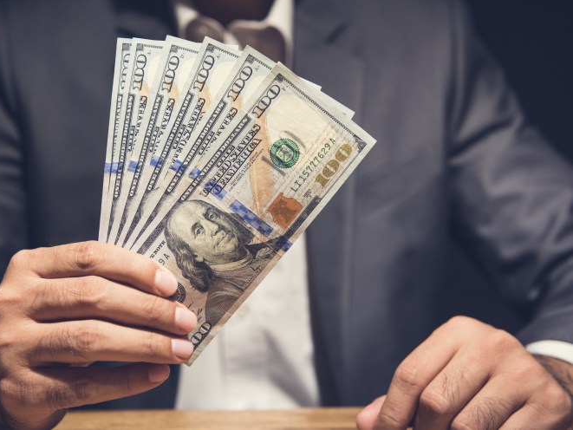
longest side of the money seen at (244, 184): 16 cm
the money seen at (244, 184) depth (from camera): 50 cm
